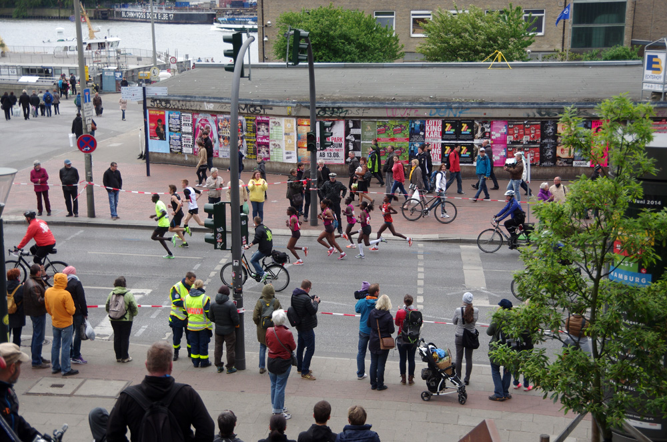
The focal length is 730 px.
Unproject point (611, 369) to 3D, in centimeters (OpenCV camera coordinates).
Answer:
(281, 150, 740)

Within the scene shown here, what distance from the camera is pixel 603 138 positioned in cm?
743

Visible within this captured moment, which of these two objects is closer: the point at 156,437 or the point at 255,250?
the point at 156,437

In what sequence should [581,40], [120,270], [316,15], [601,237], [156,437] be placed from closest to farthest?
[156,437] → [601,237] → [120,270] → [316,15] → [581,40]

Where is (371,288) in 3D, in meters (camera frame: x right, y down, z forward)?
(0.62, 1.09, 11.79)

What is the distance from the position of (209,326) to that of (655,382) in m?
7.11

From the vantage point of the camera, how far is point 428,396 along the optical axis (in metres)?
10.9

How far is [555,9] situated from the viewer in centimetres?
6125

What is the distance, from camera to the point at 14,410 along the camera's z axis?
584cm

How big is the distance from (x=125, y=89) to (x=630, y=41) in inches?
1784

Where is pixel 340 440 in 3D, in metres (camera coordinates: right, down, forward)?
(0.07, 2.20, 7.37)

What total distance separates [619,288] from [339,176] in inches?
826

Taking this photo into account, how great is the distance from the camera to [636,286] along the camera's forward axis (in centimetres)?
745

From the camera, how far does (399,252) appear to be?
1919cm

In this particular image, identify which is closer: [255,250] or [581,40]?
[255,250]

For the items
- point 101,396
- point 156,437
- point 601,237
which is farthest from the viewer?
point 101,396

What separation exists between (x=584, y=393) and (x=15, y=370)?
5402 millimetres

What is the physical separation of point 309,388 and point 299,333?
0.88 metres

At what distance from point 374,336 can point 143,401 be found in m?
6.38

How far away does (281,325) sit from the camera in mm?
10328

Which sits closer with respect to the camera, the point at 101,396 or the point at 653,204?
the point at 653,204

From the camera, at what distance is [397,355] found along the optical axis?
13141 mm

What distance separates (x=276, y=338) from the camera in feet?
33.5
